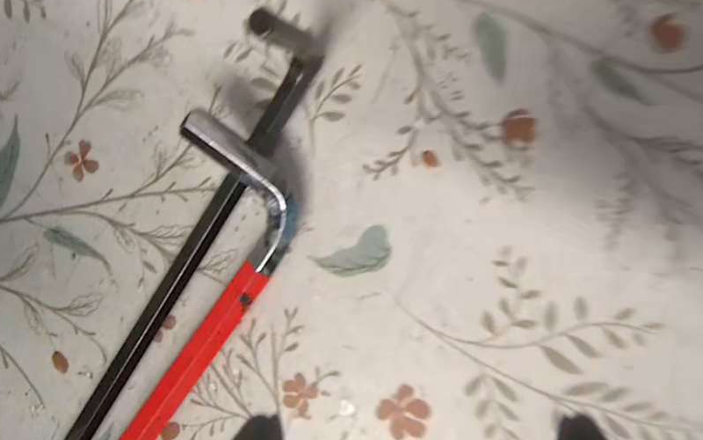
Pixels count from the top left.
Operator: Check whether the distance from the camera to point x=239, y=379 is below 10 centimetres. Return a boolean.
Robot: False
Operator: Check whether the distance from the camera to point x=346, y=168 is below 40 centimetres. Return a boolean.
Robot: True
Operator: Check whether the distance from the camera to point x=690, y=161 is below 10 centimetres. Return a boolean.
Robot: False
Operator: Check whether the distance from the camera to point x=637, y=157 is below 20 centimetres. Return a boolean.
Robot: True
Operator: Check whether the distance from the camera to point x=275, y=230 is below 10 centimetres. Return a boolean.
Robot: False
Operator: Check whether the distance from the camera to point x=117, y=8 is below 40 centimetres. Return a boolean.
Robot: True
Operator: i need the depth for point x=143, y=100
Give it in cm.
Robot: 22.5 centimetres.
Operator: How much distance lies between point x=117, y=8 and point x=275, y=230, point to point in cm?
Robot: 10.3 centimetres.
